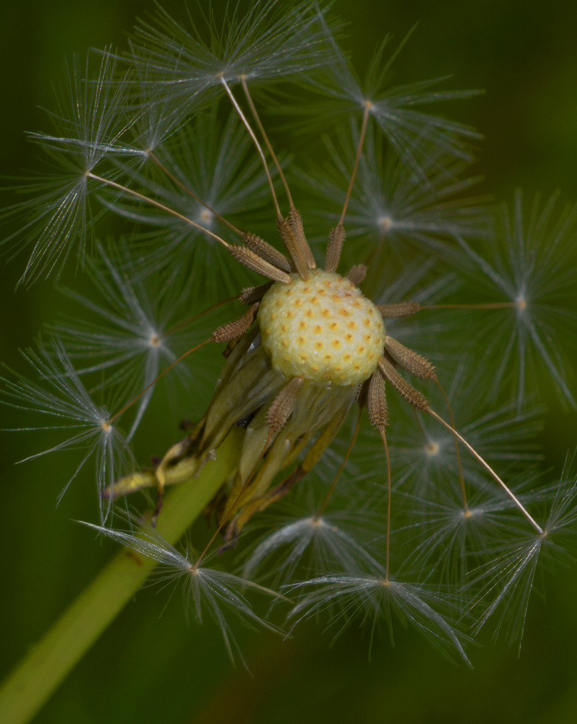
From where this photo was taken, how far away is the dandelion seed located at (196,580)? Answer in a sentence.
The range from the camera to the dandelion seed located at (196,580) is 1.9 in.
